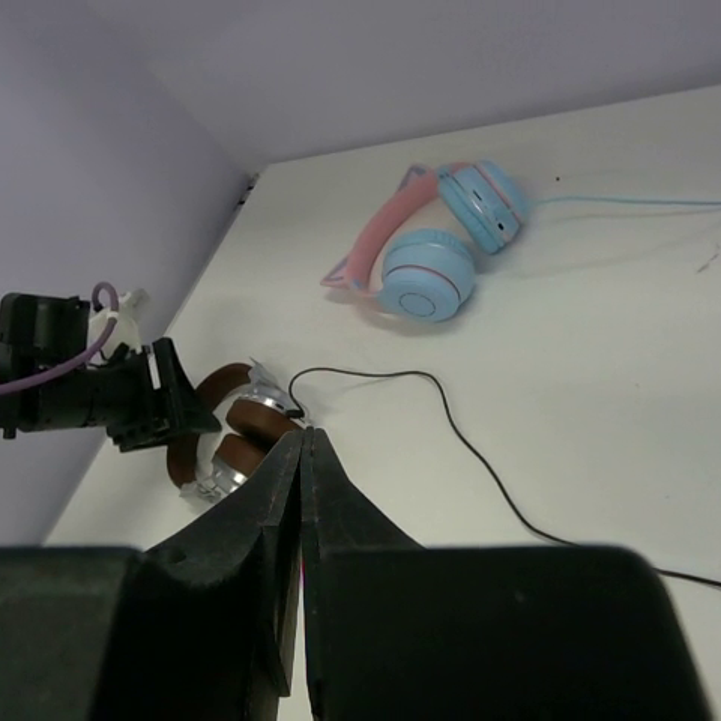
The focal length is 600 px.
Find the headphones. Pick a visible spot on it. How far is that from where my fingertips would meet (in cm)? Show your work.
Where the fingertips would meet: pixel (305, 441), depth ≈ 14.9 cm
Headphones: pixel (428, 274), depth ≈ 48.9 cm
Ahead = object depth - fingertip depth = 48.9 - 14.9 = 34.0 cm
Right of the fingertips ≈ 9.0 cm
Down from the fingertips ≈ -9.4 cm
Distance = sqrt(ahead^2 + right^2 + down^2) = sqrt(34.0^2 + 9.0^2 + (-9.4)^2) = 36.4 cm
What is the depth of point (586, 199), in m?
0.51
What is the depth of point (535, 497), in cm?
40.8
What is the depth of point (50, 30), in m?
0.75
